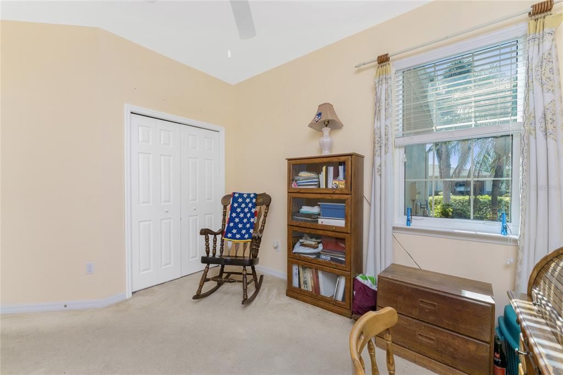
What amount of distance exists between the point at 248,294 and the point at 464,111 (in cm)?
269

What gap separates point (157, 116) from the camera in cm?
285

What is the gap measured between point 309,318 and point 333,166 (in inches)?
57.4

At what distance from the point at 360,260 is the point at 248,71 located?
281cm

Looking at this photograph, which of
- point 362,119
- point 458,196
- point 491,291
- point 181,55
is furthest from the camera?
point 181,55

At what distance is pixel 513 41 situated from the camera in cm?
178

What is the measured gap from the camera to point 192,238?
129 inches

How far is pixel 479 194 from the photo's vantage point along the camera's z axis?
6.39 ft

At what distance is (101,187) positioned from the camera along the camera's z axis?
2.42 metres

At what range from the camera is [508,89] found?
180cm

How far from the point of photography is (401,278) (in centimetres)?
176

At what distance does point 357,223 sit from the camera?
7.45ft

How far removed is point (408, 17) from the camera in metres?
2.16

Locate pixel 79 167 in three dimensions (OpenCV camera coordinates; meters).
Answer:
(-2.02, -0.20, 2.37)

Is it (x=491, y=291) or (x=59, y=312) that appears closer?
(x=491, y=291)

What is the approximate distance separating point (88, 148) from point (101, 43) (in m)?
1.07

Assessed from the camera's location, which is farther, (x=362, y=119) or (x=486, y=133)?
(x=362, y=119)

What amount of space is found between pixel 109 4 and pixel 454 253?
360cm

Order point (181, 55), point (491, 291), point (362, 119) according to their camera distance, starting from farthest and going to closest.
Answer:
point (181, 55), point (362, 119), point (491, 291)

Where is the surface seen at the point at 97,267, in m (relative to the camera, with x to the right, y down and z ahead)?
(-1.87, 0.81, 2.41)

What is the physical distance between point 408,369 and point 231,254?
2.62 m

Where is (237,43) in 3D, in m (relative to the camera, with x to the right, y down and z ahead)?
(-0.49, -1.58, 2.60)
